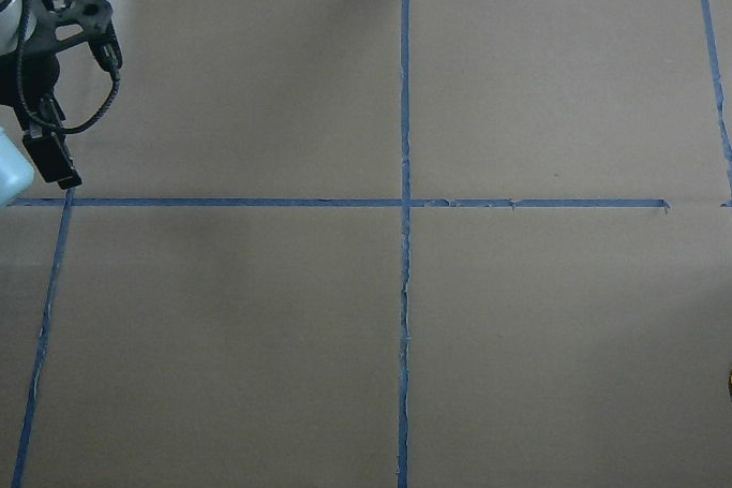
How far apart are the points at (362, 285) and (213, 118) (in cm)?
29.5
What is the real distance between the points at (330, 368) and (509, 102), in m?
0.40
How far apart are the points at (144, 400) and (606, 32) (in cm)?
73.2
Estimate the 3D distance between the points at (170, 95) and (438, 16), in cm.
36.2
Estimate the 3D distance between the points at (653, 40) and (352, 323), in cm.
54.5
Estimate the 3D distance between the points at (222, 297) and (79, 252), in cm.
17.6
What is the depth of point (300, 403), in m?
0.81
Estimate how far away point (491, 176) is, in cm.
90.9
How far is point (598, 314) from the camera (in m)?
0.85
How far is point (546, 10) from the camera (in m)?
1.00
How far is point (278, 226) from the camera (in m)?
0.89
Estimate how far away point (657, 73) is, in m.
0.97
